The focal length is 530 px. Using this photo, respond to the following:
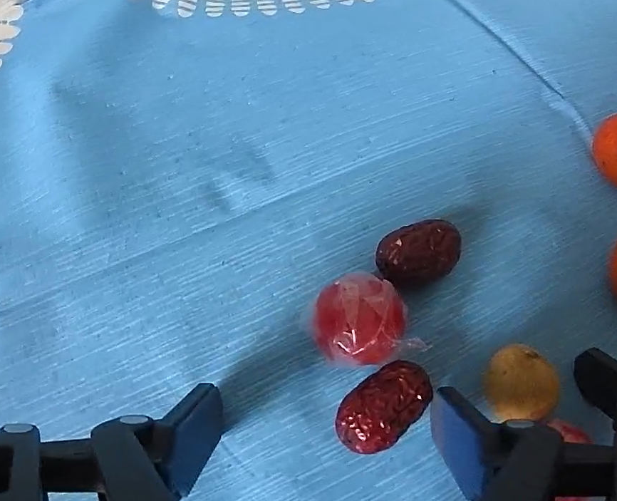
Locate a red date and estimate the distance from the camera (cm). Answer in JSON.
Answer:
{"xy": [384, 407], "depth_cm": 14.6}

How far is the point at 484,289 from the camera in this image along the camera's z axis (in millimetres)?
188

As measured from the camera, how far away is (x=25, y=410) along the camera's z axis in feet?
0.511

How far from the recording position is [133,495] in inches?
2.90

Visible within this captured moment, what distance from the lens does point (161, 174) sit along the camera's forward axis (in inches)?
8.21

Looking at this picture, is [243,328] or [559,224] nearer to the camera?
[243,328]

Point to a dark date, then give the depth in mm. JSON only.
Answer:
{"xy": [420, 252], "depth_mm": 179}

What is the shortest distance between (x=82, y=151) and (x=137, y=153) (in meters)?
0.026

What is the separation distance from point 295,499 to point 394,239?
3.62 inches

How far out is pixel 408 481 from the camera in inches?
5.90

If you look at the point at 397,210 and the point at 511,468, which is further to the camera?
the point at 397,210

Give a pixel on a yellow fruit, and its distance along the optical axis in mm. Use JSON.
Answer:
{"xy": [521, 383], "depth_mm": 152}

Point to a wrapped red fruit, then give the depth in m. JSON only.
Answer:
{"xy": [360, 320], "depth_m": 0.157}

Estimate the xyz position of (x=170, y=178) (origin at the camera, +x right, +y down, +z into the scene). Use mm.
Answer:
(-55, -29, 208)

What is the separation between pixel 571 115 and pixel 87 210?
9.17 inches

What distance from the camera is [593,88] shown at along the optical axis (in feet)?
0.844

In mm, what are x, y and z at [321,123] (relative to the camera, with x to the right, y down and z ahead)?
(5, -55, 227)

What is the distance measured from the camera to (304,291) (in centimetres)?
18.4

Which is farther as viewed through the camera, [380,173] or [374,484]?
[380,173]

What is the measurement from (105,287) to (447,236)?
0.404 ft

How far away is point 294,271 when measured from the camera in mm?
189

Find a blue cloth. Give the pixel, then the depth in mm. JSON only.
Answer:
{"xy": [131, 222], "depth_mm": 196}
